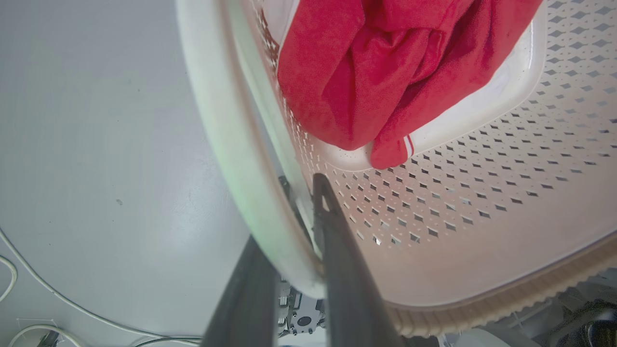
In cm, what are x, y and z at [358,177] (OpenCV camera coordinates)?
(5.8, 1.3, 27.2)

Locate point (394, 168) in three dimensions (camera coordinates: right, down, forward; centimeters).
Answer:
(10.4, 0.3, 28.4)

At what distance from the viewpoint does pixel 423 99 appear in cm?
22.0

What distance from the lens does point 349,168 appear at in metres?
0.28

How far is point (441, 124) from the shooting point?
0.29m

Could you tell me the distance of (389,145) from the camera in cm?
26.2

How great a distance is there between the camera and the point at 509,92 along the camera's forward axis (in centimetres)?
27.7

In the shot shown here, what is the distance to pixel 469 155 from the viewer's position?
266 millimetres

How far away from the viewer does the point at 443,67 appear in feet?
0.68

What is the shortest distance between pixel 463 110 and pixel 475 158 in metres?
0.07

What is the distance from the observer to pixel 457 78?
212 millimetres

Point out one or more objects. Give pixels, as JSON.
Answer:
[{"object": "red garment", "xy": [385, 72]}, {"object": "floor", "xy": [97, 121]}, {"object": "laundry basket", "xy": [482, 202]}]
